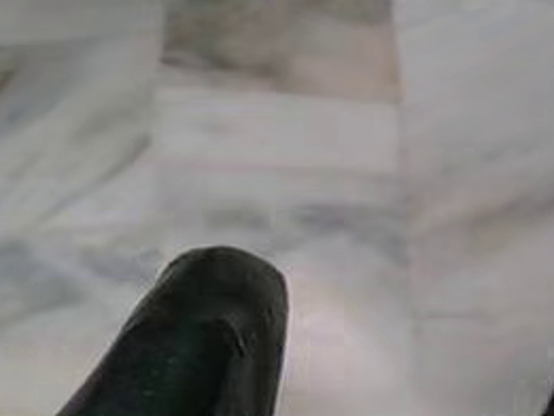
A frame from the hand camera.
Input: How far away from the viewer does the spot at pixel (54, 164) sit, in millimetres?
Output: 1083 mm from the camera.
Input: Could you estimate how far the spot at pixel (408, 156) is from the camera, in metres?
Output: 1.020 m, roughly.
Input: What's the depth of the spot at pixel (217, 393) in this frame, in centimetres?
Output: That's 7.0 cm.
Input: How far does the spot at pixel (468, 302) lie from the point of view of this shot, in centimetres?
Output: Depth: 90.5 cm.
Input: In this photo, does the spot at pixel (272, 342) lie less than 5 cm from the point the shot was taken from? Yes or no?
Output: No
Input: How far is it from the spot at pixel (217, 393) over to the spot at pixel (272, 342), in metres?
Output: About 0.022 m.
